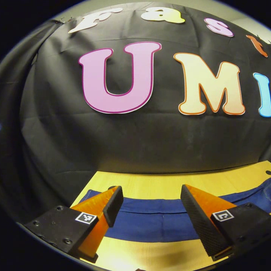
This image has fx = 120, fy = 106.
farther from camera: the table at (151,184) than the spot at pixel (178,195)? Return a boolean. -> True
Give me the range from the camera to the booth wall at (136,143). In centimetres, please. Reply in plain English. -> I'd estimate 47.7 centimetres.
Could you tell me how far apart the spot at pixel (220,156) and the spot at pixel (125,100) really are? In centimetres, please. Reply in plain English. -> I'd say 50.9 centimetres.
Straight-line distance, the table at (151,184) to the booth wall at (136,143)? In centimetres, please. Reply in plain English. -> Looks like 22.1 centimetres.
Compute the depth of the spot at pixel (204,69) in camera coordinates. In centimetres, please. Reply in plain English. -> About 33.7 centimetres.
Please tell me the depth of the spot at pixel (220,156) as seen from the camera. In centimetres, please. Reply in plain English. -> About 46.1 centimetres.
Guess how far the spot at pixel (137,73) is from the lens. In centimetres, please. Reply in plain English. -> Around 35.2 centimetres.
